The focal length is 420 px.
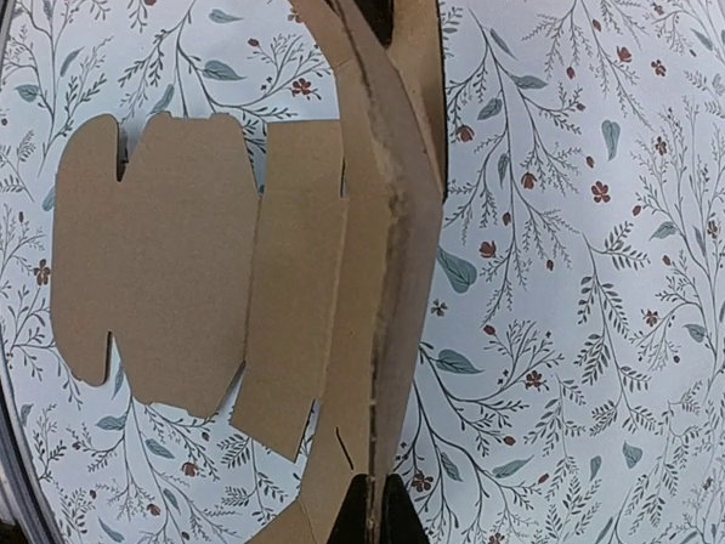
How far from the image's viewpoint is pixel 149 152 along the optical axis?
240 mm

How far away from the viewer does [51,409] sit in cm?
24.9

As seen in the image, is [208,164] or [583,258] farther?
[583,258]

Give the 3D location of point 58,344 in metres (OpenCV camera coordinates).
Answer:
(-0.225, 0.053, 0.247)

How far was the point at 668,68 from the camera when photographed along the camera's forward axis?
0.860 feet

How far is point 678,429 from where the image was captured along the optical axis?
0.902 ft

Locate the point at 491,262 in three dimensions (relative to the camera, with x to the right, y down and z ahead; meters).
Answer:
(0.083, -0.006, 0.260)

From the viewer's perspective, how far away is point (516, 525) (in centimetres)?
27.0

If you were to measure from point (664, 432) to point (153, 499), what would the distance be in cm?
42.4

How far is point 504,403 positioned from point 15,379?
1.247 ft

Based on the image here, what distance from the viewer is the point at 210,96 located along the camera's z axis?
0.810 ft

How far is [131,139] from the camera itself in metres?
0.244

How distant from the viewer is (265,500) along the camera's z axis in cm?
25.9

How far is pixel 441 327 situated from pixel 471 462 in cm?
10.3

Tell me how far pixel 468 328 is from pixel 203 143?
0.207 meters

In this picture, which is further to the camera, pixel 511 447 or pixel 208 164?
pixel 511 447

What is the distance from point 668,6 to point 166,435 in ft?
1.844

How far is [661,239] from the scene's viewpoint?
0.266 meters

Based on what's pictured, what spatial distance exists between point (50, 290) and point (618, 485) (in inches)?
18.86

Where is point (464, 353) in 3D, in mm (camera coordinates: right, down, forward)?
(66, 53, 262)
